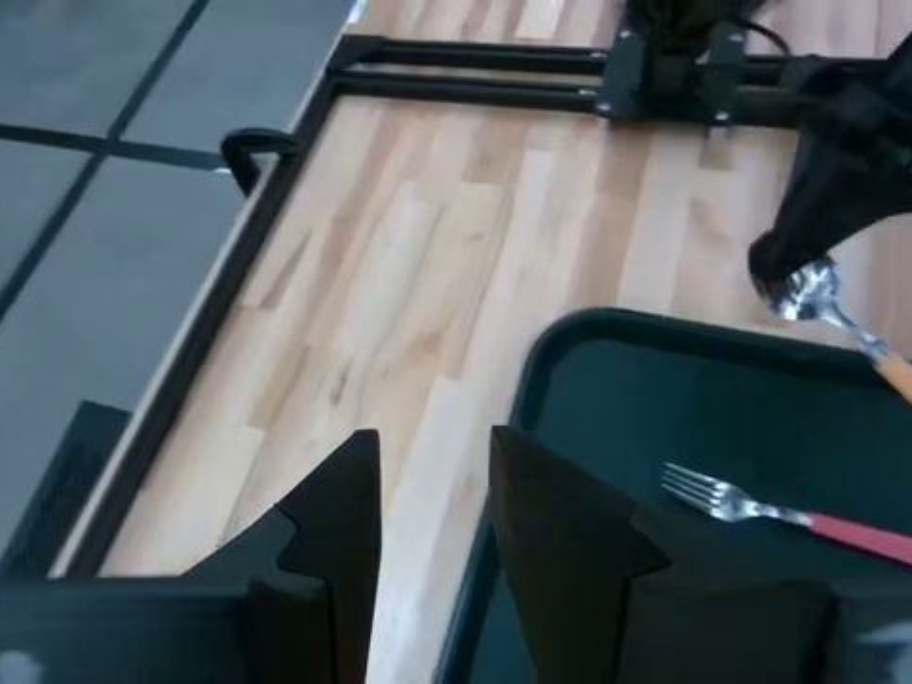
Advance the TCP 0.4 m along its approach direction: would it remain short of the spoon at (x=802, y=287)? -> no
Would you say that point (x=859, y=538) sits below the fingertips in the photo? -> Yes.
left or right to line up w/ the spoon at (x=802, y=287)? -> From what I can see, right.
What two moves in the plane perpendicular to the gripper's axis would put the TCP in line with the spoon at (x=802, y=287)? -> Go 0.235 m right and 0.032 m down.
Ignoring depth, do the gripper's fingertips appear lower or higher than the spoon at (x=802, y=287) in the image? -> In the image, the gripper's fingertips appear lower than the spoon at (x=802, y=287).
